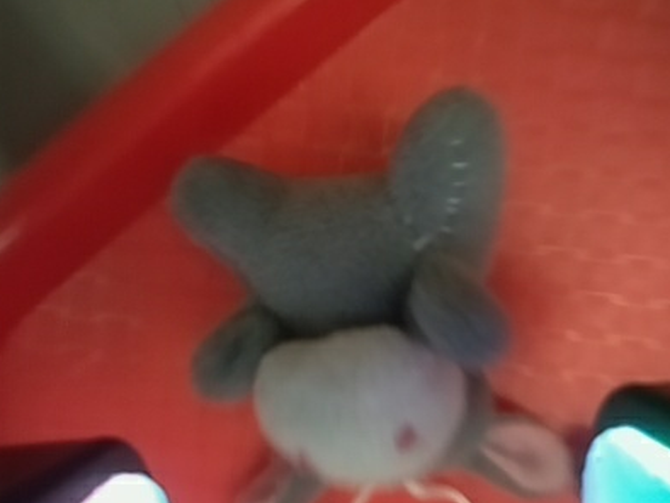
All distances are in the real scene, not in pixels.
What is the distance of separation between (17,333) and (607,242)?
134 mm

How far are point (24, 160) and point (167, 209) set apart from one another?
0.123ft

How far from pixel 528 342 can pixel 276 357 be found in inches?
2.21

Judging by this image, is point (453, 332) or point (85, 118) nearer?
point (453, 332)

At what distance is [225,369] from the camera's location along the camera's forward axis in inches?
3.94

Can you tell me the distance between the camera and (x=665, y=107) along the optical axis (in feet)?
0.368

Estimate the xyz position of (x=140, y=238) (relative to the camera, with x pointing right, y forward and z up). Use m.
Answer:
(-0.043, 0.127, 0.003)

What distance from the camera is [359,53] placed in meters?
0.121

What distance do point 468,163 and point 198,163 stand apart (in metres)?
0.054

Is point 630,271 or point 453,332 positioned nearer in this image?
point 453,332

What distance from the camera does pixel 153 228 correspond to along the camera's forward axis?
0.127m

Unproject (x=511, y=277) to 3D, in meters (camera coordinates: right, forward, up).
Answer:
(0.037, 0.118, -0.006)

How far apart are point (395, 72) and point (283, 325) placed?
0.059m

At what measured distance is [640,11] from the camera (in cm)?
11.2

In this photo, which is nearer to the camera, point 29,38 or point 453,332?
point 453,332

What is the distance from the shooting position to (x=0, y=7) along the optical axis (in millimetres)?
131

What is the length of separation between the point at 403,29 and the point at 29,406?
0.396ft

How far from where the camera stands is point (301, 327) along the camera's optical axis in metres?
0.099

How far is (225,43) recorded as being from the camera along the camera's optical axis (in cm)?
11.7

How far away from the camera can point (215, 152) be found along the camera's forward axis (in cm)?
12.6

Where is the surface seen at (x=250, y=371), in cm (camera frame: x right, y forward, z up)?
(-1.5, 9.9, -2.1)
